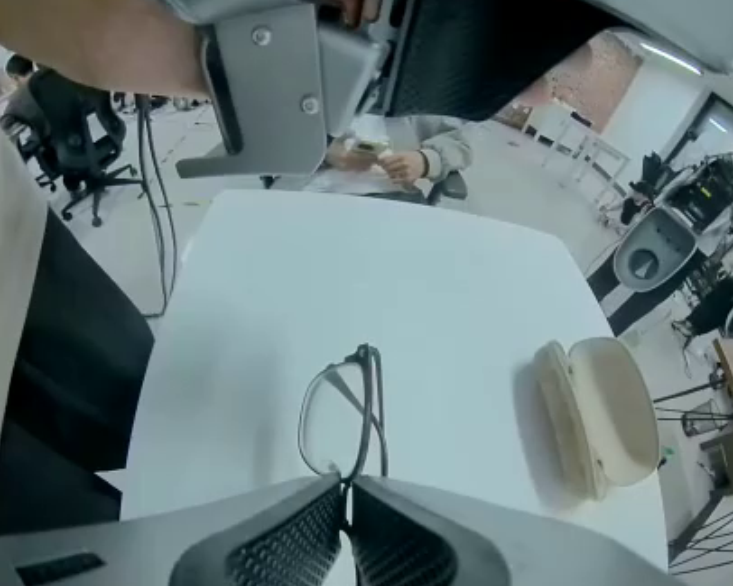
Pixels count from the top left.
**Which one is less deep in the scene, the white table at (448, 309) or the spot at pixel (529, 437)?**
The spot at pixel (529, 437) sits closer.

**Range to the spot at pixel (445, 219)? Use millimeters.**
It's roughly 430 mm from the lens.

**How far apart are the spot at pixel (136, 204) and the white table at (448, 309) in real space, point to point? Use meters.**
2.206 m or so.

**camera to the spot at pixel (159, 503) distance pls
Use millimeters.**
136 mm or so.

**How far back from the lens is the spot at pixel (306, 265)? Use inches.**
Its depth is about 12.3 in.

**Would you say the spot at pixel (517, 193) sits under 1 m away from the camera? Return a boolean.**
false

